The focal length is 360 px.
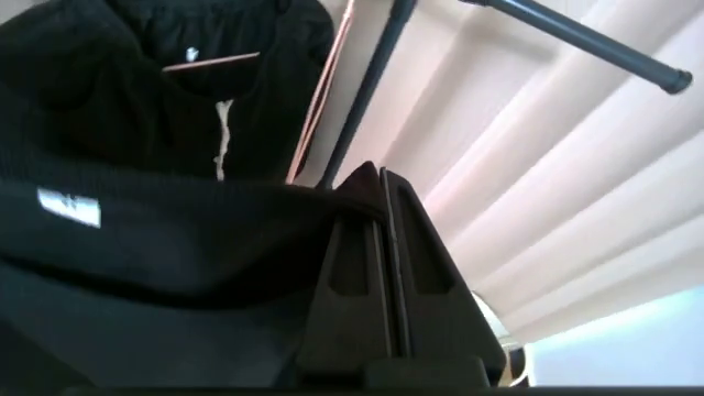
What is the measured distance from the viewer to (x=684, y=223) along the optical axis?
0.78m

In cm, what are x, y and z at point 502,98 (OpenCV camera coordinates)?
(27.4, -17.8, 64.7)

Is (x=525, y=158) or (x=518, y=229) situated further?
(x=518, y=229)

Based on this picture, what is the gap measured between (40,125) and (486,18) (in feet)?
2.07

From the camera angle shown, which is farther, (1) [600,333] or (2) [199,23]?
(1) [600,333]

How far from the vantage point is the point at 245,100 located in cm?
51.7

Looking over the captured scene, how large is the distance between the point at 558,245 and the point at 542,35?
590 millimetres

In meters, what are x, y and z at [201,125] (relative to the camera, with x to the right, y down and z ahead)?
(-0.209, -0.101, 0.507)

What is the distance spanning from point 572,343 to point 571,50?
1082 millimetres

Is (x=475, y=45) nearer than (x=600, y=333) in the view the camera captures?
Yes

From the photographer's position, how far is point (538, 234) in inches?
36.63

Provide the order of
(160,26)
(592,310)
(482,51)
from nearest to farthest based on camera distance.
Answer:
1. (160,26)
2. (482,51)
3. (592,310)

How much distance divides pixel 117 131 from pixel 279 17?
0.832 feet

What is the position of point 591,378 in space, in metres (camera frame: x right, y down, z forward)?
(0.768, 0.580, 1.132)

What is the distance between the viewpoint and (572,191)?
792mm

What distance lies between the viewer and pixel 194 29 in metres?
0.45

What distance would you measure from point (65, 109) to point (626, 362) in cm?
142.7

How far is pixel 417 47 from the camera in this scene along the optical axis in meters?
0.65

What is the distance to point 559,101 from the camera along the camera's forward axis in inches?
25.31

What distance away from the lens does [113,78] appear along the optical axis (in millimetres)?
383

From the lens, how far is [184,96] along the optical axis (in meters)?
0.44

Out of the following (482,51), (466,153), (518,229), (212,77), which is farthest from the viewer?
(518,229)

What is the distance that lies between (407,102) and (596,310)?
933mm
